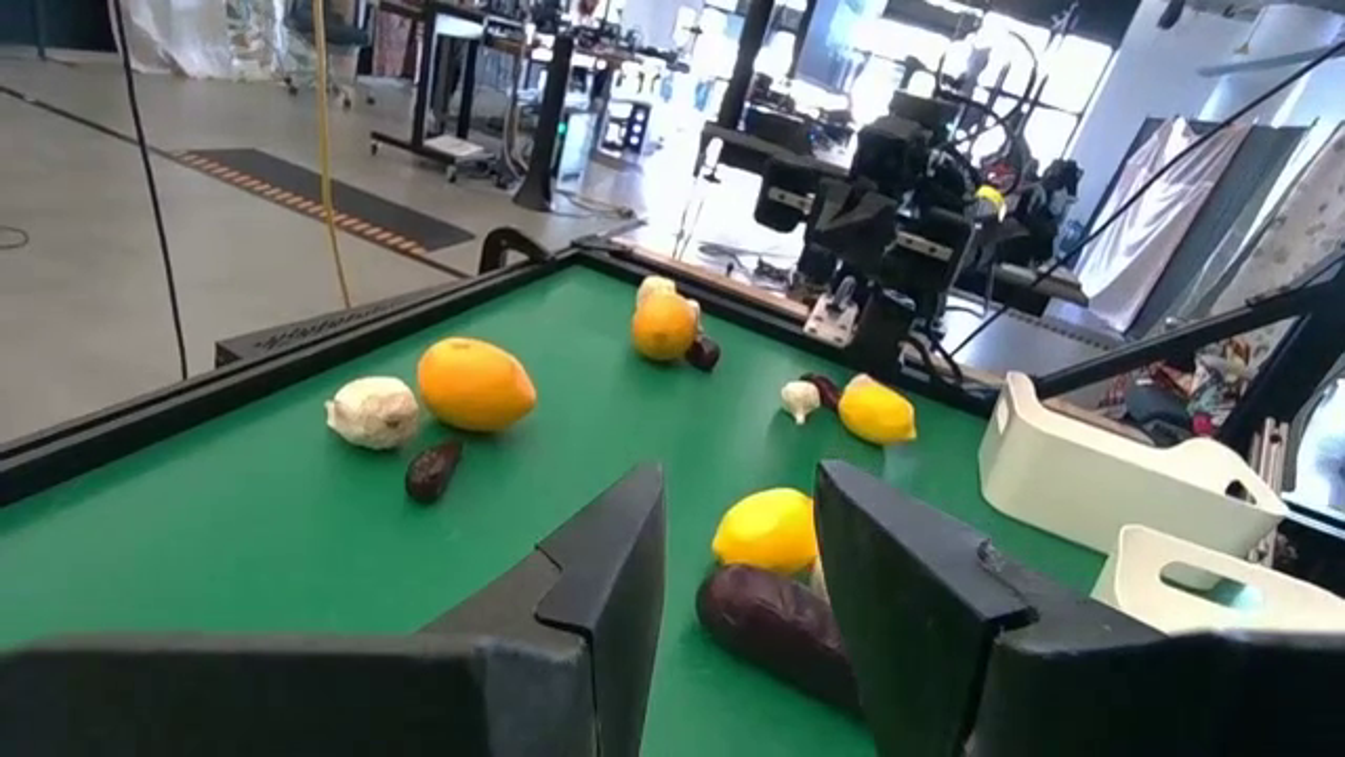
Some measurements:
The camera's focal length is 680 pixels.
Prompt: Determine which object is narrower in real life: the garlic bulb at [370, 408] or the yellow fruit at [478, 392].
Response: The garlic bulb

Prompt: To be horizontally centred in the wrist-camera photo, does the garlic bulb need to move right or left?
Response: Right

